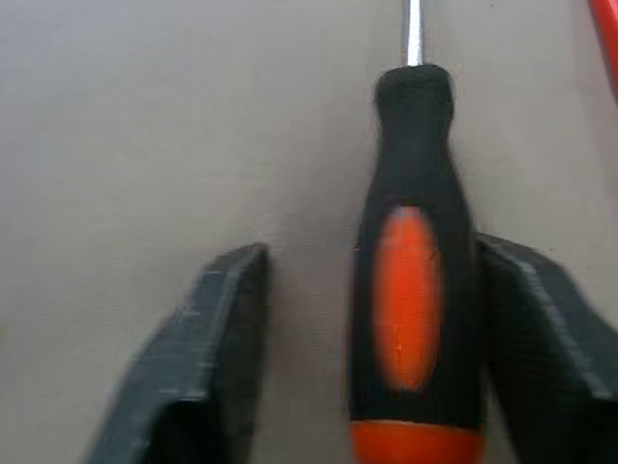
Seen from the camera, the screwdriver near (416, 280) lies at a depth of 8.0cm.
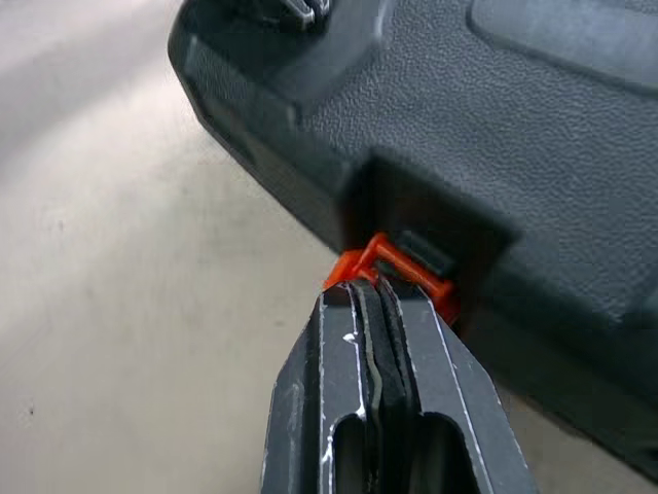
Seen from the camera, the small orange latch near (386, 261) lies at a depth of 10.5cm.
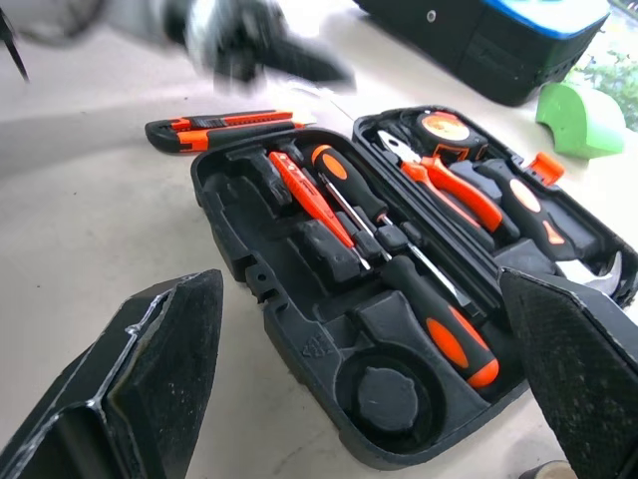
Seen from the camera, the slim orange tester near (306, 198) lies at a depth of 28.3cm.
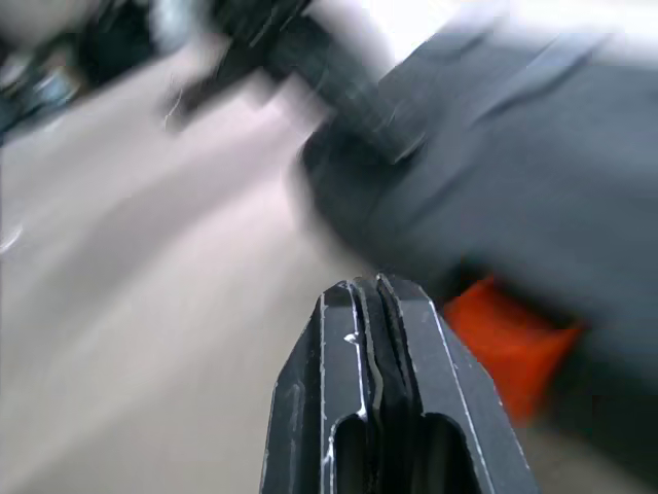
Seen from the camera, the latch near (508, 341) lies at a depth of 10.9cm.
